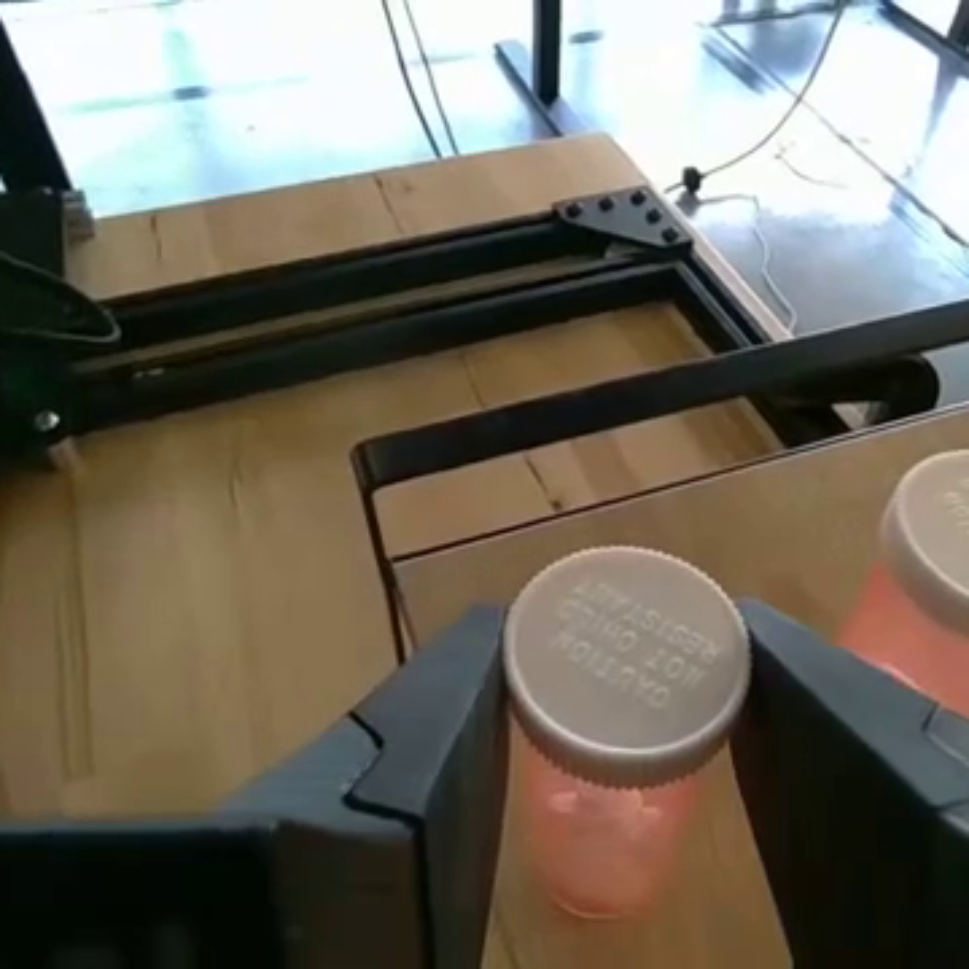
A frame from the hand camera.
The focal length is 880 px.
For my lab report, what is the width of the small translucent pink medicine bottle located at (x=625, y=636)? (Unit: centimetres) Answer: around 2.1 centimetres
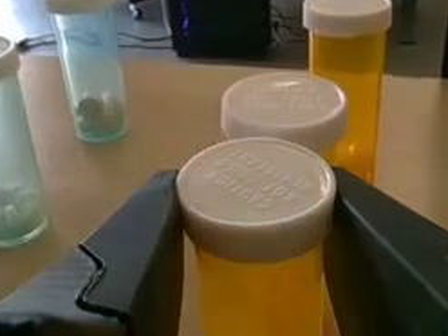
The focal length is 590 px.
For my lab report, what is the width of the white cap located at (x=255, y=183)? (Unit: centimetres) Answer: around 2.4 centimetres
